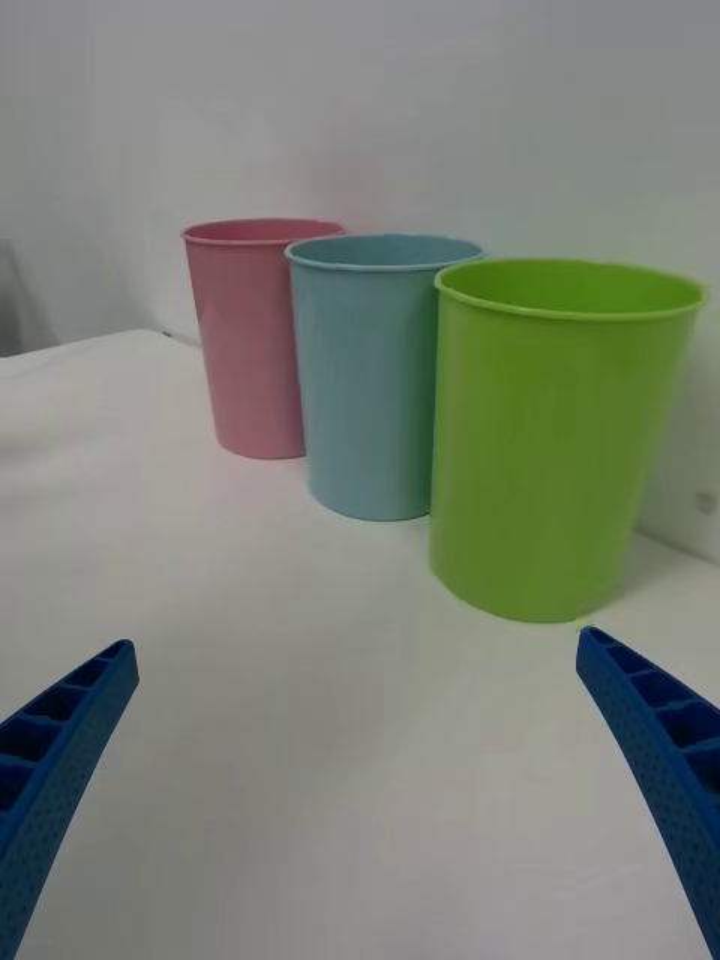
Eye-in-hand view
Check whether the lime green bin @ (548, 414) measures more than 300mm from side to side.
No
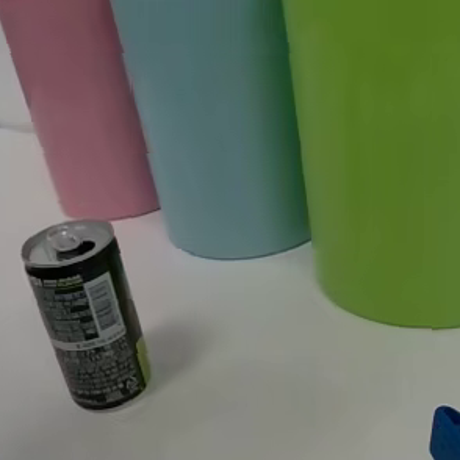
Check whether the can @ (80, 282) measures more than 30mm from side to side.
Yes
